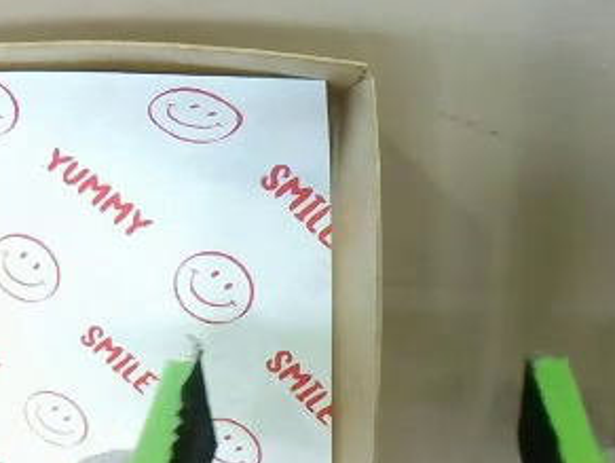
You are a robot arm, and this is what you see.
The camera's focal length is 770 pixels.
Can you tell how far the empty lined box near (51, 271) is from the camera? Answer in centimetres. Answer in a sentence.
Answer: From where the picture was taken, the empty lined box near (51, 271) is about 17.1 cm away.
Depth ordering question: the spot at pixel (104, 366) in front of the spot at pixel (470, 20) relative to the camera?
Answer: nope
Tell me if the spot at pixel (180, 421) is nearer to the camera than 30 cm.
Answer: yep
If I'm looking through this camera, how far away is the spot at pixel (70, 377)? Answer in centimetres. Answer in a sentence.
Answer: The spot at pixel (70, 377) lies at roughly 18.4 cm from the camera.
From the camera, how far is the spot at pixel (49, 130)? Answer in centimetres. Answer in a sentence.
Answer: The distance between the lens and the spot at pixel (49, 130) is 14.7 cm.
